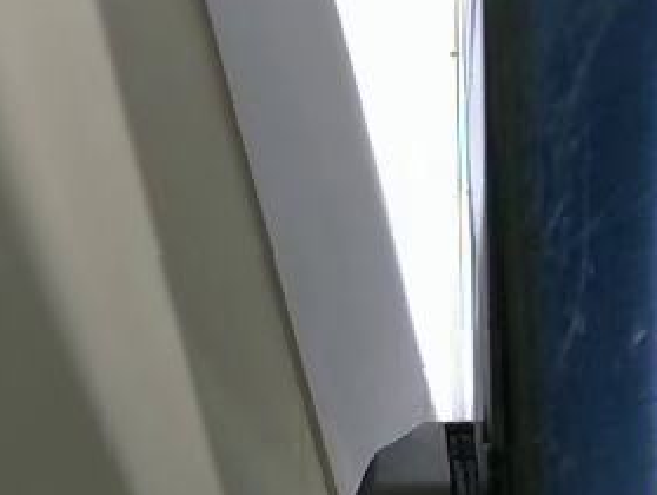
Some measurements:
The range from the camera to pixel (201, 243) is 18.2 centimeters.
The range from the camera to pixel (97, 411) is 14.5 centimeters.
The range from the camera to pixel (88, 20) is 17.4 centimeters.
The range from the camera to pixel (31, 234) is 14.6 centimeters.
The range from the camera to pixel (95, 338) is 15.0 centimeters.
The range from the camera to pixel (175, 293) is 17.1 centimeters.
